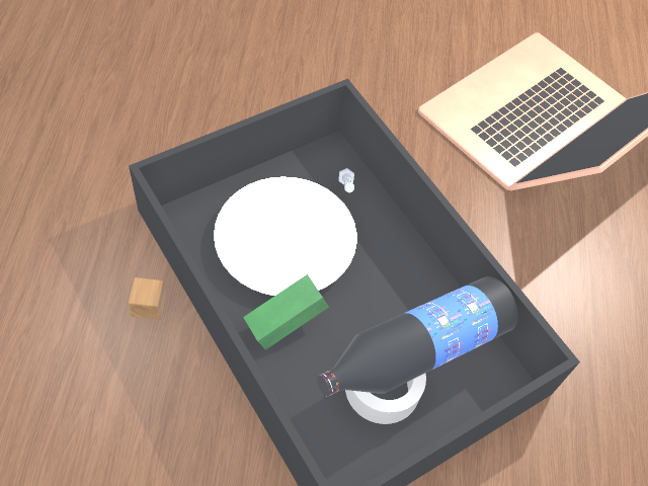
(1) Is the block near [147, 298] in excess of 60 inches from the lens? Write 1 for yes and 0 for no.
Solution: 0
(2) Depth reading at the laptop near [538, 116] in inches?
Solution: ~57.7 inches
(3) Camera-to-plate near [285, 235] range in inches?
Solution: ~50.6 inches
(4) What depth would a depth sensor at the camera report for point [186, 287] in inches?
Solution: ~47.0 inches
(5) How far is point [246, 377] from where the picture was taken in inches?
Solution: ~42.4 inches
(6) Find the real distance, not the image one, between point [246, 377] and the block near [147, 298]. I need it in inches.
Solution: ~8.1 inches
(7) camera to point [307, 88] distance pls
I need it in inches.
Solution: ~58.1 inches
